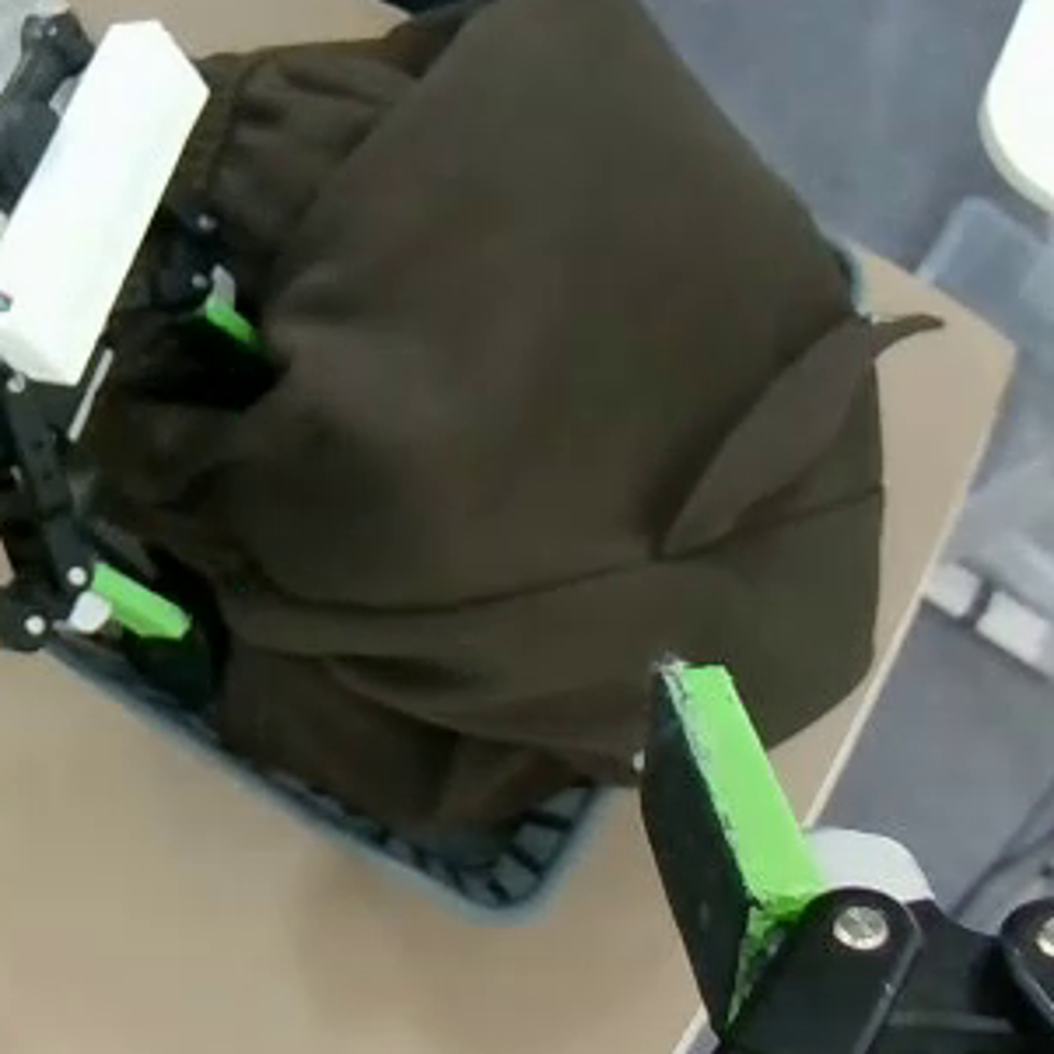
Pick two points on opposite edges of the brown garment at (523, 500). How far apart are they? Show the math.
True size ≈ 28.1 cm
Endpoints: (385, 40), (607, 778)
Size in pixels = √((607 - 385)² + (778 - 40)²) = 771 px
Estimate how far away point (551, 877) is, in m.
0.421
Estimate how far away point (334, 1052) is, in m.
0.514
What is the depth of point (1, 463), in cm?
34.0
